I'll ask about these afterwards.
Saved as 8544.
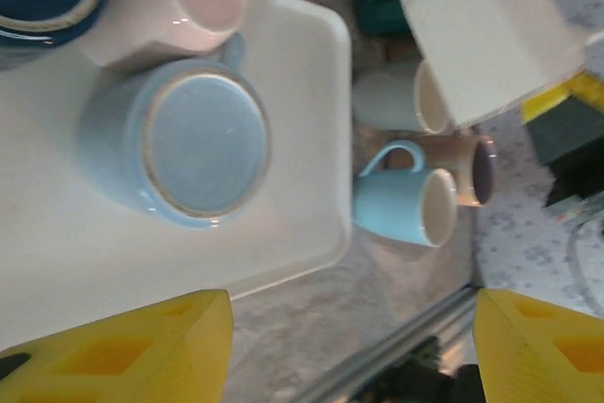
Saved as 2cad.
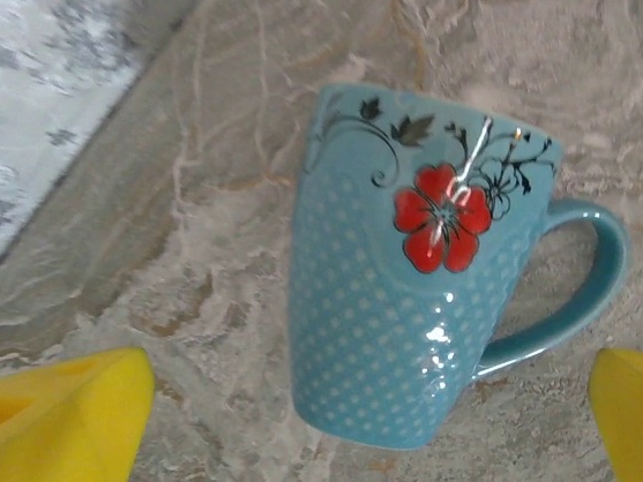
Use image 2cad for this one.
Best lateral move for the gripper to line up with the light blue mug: right.
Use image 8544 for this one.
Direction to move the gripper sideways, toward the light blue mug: left.
